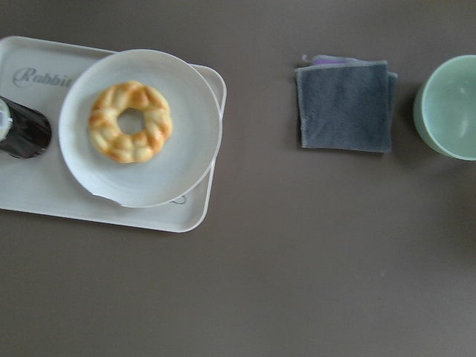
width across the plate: 20.1 cm
